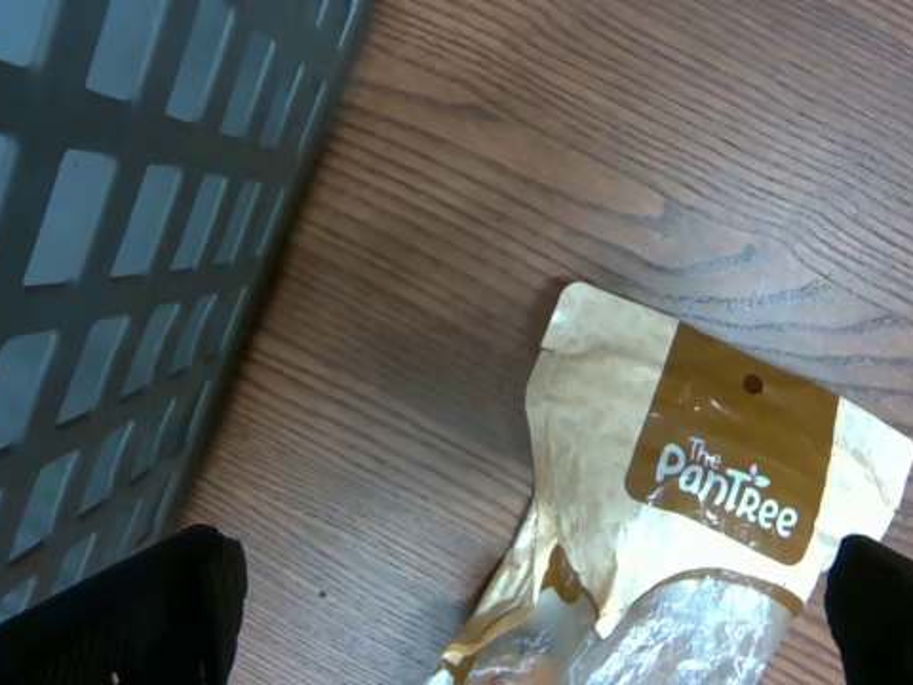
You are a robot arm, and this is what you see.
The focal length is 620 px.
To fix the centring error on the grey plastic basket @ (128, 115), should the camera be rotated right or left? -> Left
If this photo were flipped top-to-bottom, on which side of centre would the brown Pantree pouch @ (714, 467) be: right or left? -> Right
